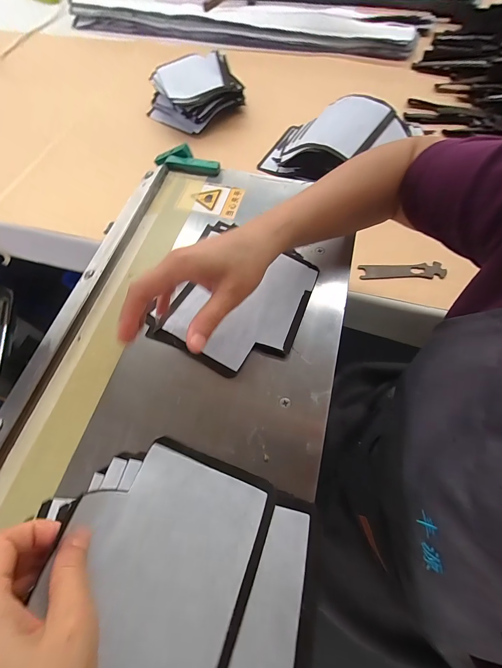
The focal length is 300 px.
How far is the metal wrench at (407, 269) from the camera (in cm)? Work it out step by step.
Opposite edges: (361, 274), (447, 270)
Real size across the view ≈ 14.3 cm
Size in the image = √((447 − 361)² + (274 − 270)²) = 86 px
Distance from the camera = focal length × real size / size in the image = 300 × 14.3 / 86 = 49.9 cm
